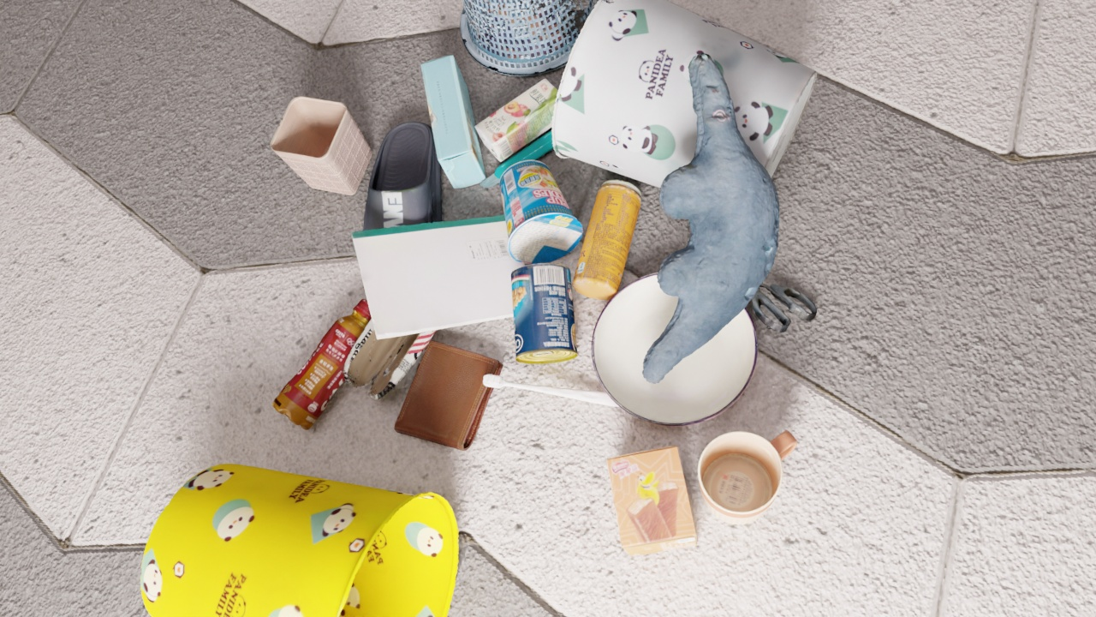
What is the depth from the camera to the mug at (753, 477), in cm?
82.9
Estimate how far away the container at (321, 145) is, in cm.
109.3
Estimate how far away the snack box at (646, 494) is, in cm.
84.2
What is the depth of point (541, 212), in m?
0.961
